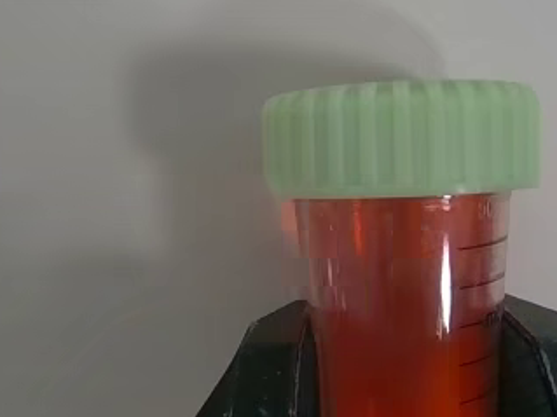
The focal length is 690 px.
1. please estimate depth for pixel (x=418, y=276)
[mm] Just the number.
78
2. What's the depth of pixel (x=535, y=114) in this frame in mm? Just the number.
86
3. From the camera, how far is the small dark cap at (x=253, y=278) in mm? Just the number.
not in frame
